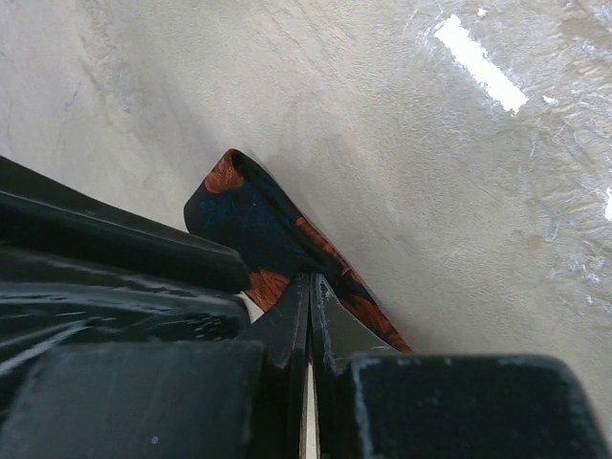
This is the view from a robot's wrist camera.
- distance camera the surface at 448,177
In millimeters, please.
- 130 mm.
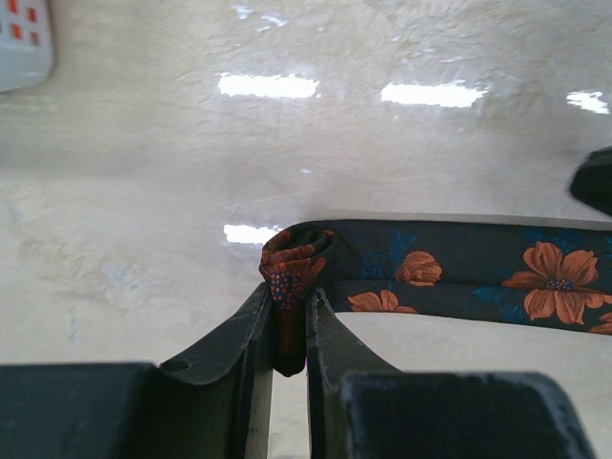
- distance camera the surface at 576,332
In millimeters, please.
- 200 mm.
